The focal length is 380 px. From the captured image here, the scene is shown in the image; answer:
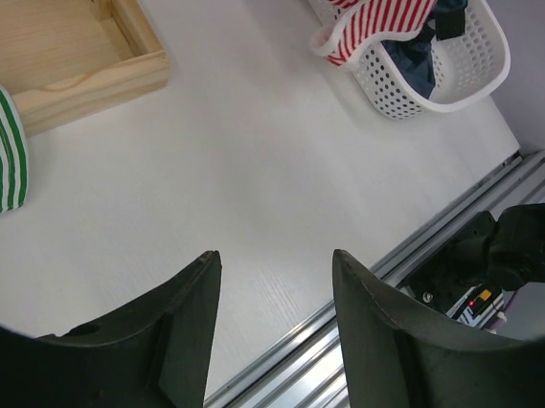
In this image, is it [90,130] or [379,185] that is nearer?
[90,130]

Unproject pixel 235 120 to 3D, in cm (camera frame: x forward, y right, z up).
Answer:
(45.5, -4.5, 10.1)

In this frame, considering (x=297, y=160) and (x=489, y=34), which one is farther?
(x=489, y=34)

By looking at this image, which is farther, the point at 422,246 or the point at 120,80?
the point at 422,246

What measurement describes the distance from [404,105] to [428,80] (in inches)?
4.25

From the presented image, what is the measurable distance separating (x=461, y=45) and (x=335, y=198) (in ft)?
1.126

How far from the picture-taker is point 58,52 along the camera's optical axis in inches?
15.51

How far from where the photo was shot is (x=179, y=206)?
1.334ft

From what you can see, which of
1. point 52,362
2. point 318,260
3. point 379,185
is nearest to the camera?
point 52,362

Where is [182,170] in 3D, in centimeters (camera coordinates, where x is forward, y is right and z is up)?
(41.7, -10.0, 3.8)

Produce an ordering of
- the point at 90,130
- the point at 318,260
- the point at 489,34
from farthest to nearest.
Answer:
1. the point at 489,34
2. the point at 318,260
3. the point at 90,130

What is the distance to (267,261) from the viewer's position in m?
0.429

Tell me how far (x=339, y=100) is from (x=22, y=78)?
1.228 feet

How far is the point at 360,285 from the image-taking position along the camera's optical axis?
10.3 centimetres

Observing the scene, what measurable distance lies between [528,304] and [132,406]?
2.164ft

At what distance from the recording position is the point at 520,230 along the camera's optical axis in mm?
406

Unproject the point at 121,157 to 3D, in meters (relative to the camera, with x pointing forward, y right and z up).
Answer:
(0.396, -0.160, 0.049)

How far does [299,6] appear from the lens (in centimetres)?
53.3

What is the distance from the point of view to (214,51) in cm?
46.6

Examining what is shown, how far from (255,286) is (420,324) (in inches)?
13.82

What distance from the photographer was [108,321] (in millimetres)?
79

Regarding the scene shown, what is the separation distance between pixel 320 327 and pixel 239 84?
0.310 m

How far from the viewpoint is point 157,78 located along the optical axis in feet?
1.315
